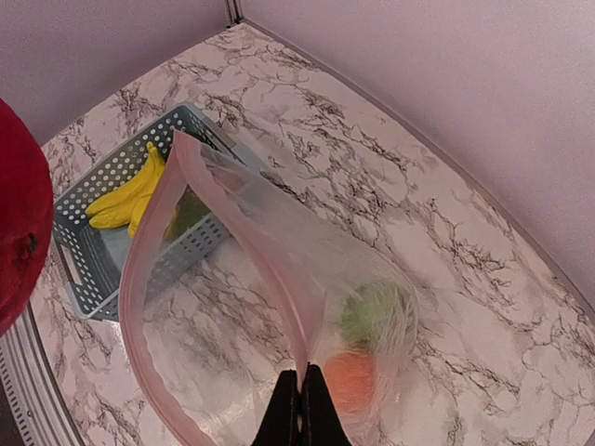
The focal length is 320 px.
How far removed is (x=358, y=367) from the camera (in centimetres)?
33.8

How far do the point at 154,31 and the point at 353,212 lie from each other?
0.663 m

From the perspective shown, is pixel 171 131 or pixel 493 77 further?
pixel 171 131

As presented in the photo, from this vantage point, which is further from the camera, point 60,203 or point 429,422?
point 60,203

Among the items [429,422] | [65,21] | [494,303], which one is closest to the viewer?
[429,422]

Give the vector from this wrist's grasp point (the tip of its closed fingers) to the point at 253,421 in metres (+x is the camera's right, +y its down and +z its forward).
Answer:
(-0.044, 0.183, 0.229)

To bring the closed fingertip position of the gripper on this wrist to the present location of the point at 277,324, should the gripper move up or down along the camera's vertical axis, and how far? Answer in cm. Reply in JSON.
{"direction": "down", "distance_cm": 7.8}

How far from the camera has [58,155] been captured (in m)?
0.568

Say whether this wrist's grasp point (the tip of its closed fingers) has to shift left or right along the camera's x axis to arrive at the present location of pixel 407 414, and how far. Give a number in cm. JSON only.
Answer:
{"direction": "right", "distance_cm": 14.0}

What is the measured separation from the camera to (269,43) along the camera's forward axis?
2.147ft

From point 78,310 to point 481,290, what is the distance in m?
0.520

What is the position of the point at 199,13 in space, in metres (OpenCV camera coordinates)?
(-0.237, -0.541, 0.698)

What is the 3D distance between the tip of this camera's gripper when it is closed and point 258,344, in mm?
300

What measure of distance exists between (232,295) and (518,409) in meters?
0.418

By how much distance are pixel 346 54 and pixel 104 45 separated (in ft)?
1.823

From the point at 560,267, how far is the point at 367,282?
323 mm

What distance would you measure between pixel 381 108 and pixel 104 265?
0.543m

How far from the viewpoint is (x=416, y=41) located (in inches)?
15.85

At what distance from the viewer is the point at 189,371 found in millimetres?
357

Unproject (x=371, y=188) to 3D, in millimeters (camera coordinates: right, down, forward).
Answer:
(120, -47, 461)

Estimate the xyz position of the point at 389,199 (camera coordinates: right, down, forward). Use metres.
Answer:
(0.144, -0.030, 0.450)

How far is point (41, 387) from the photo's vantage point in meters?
0.351

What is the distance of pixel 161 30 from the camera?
2.184ft

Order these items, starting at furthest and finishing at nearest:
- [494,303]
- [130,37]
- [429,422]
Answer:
[130,37] > [494,303] > [429,422]

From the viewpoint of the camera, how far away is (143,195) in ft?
1.447

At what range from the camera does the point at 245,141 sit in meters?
0.520

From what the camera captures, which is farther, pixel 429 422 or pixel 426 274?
pixel 426 274
